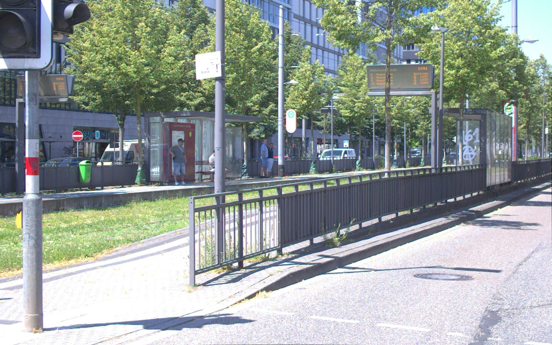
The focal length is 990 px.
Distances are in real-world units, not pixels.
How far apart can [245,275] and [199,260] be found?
231 cm

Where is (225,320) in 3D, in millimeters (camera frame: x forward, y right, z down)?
(9482, -470, 1447)

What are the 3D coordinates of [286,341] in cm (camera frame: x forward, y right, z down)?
(851, 11, 148)

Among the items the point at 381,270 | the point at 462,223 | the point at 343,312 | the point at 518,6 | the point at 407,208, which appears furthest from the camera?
the point at 518,6

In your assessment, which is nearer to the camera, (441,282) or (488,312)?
(488,312)

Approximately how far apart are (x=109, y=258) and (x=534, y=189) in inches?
1039

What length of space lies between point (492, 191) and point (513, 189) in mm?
5409

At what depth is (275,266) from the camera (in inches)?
508

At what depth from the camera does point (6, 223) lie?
73.6 ft

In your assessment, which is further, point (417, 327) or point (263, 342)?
point (417, 327)

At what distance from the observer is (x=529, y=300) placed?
11380mm

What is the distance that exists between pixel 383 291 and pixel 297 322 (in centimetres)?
263

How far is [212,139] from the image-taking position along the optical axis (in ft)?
131

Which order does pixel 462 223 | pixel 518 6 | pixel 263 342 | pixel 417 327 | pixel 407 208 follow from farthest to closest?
1. pixel 518 6
2. pixel 462 223
3. pixel 407 208
4. pixel 417 327
5. pixel 263 342

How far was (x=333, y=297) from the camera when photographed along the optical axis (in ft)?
36.6

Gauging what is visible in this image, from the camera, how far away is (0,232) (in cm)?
1971

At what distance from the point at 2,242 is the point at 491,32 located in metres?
18.4

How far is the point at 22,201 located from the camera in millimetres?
26268

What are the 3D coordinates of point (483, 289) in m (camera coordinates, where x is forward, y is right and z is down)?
(12.20, 2.59, 1.48)

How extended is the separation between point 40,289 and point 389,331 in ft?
14.6

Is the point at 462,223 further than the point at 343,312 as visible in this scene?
Yes

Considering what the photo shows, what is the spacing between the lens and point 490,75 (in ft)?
101

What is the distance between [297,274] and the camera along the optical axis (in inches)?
480
